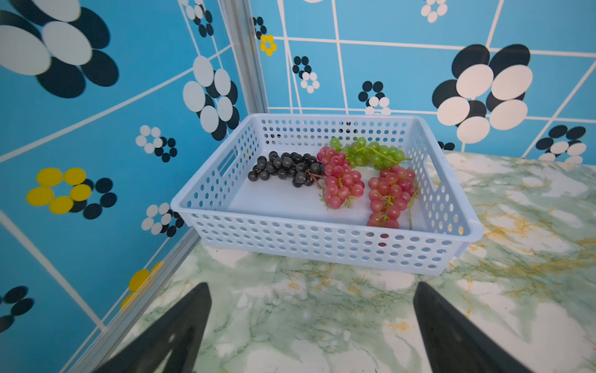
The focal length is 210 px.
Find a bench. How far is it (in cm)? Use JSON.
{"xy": [289, 309], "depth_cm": 23.5}
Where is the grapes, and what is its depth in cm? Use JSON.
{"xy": [341, 181], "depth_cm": 33.6}
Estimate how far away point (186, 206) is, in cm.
25.9
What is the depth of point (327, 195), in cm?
33.2
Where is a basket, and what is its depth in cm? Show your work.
Pixel: (322, 248)
Edges: (199, 168), (469, 201)
Size in pixels = sqrt((469 - 199)^2 + (201 - 168)^2) = 272 px
Actual size ≈ 33.7 cm
Depth = focal length * actual size / size in pixels = 210 * 33.7 / 272 = 26.0 cm
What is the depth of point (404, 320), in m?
0.220
